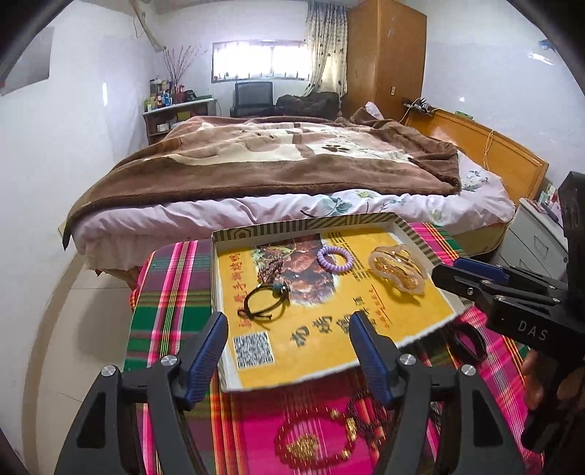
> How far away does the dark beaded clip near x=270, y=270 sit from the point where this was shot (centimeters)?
about 30.7 centimeters
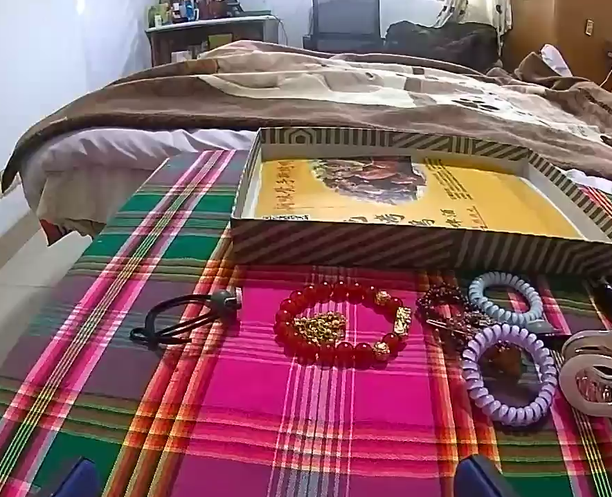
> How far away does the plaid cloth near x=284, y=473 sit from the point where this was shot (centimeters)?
about 15.7 centimeters
